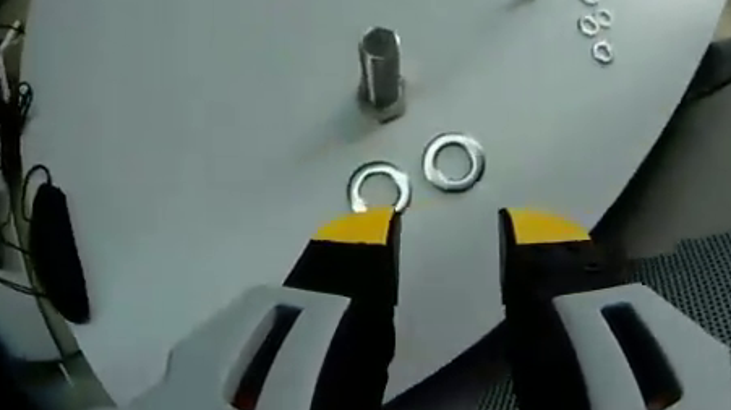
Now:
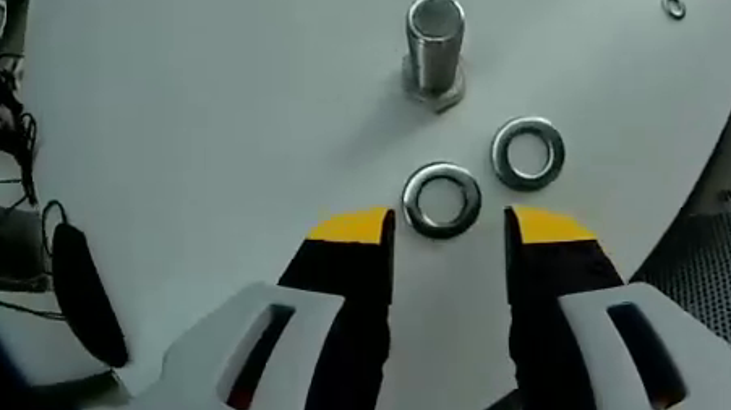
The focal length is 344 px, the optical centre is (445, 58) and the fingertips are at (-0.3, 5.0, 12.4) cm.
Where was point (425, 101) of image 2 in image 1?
[372, 112]
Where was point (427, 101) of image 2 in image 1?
[373, 112]
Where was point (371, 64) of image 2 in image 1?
[331, 79]
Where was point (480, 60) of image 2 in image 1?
[424, 84]
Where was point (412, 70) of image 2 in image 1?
[364, 85]
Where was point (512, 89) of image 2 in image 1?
[446, 110]
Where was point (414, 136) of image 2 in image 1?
[360, 141]
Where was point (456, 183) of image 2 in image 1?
[391, 182]
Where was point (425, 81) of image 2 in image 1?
[373, 96]
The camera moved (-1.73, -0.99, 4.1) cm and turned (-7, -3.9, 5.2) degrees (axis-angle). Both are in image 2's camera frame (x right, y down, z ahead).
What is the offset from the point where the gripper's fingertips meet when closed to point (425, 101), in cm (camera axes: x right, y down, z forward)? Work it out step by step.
Match in image 1: (372, 112)
Lens distortion: too large to triangulate
Depth ~ 15.9 cm
Right of the camera = (x - centre x) * depth / focal length = (425 - 445) * 15.9 / 344 = -0.9 cm
Down from the camera = (y - centre y) * depth / focal length = (101 - 58) * 15.9 / 344 = 2.0 cm
Offset = (right, down, depth) - fingertips = (-0.9, 2.0, 15.9) - (-0.3, 5.0, 12.4) = (-0.6, -3.0, 3.5) cm
If I closed now, would that point be between the fingertips? no
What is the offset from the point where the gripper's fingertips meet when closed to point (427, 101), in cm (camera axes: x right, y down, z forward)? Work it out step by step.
Match in image 1: (373, 112)
Lens distortion: small
Without the rotation = (373, 112) rotated by (7, 3.9, -5.2) degrees = (401, 74)
Parallax in y = 74 - 101 = -27 px
Pixels from centre = 74 - 58 = 16 px
Depth = (focal length * move down - pixels from centre * move ahead) / parallax = (344 * (-0.99) - 16 * 4.1) / (-27) = (-340.56 - 65.6) / (-27) = -406.16 / (-27) = 15.0 cm
Right of the camera = (x - centre x) * depth / focal length = (427 - 445) * 15.0 / 344 = -0.8 cm
Down from the camera = (y - centre y) * depth / focal length = (101 - 58) * 15.0 / 344 = 1.9 cm
Offset = (right, down, depth) - fingertips = (-0.8, 1.9, 15.0) - (-0.3, 5.0, 12.4) = (-0.5, -3.1, 2.6) cm
If I closed now, would that point be between the fingertips? no
